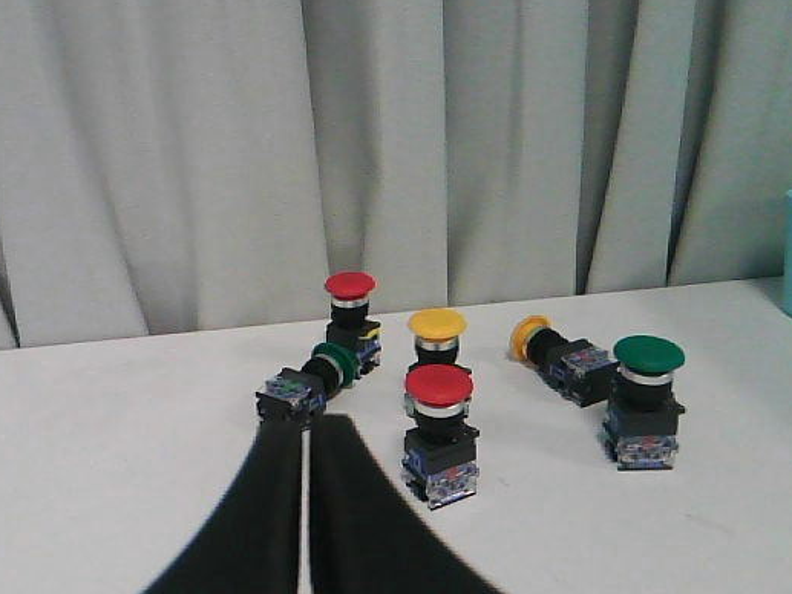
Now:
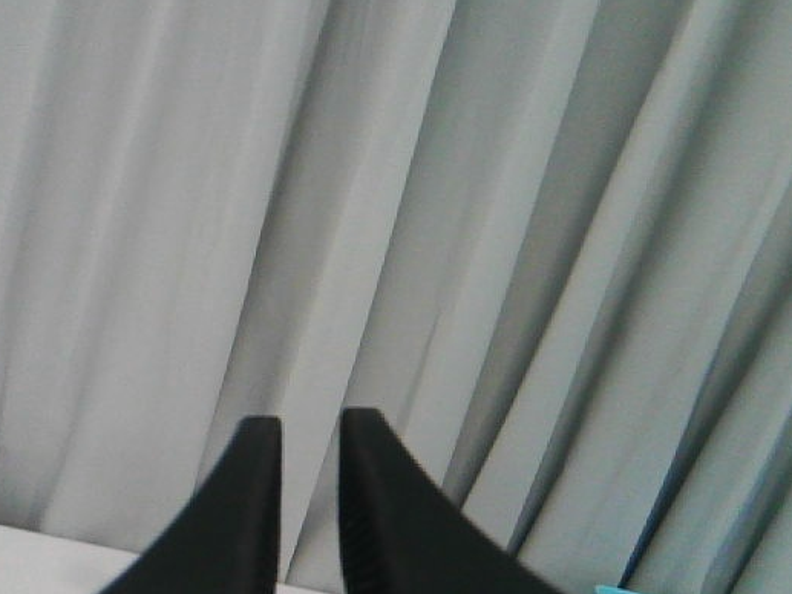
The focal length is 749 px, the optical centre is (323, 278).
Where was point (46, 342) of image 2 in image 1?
[129, 147]
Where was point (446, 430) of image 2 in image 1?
[568, 87]
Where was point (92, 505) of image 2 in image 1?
[238, 291]
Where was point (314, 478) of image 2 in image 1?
[442, 190]
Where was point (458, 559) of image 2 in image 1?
on the gripper
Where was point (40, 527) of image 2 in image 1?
[200, 328]
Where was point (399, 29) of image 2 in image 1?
out of view
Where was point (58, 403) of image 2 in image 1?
[166, 205]
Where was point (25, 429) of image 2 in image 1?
[147, 241]
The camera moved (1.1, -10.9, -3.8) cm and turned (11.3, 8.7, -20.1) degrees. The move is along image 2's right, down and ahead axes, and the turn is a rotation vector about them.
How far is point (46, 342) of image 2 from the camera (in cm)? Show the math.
Same point in image 1: (129, 147)
Lens distortion: small
With the camera's turn undone = (129, 147) rotated by (-11.3, -8.7, 20.1) degrees = (44, 211)
Parallax in y = 211 − 342 = -131 px
Pixels from centre = 211 − 278 = -67 px
Depth = (focal length × move down − pixels from centre × move ahead) / parallax = (749 × (-10.9) − (-67) × (-3.8)) / (-131) = (-8164.1 − 254.6) / (-131) = -8418.7 / (-131) = 64.3 cm
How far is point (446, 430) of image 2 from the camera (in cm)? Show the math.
Same point in image 1: (568, 87)
Lens distortion: small
With the camera's turn undone = (568, 87) rotated by (-11.3, -8.7, 20.1) degrees = (468, 311)
Parallax in y = 311 − 430 = -119 px
Pixels from centre = 311 − 278 = 33 px
Depth = (focal length × move down − pixels from centre × move ahead) / parallax = (749 × (-10.9) − 33 × (-3.8)) / (-119) = (-8164.1 − (-125.4)) / (-119) = -8038.7 / (-119) = 67.6 cm
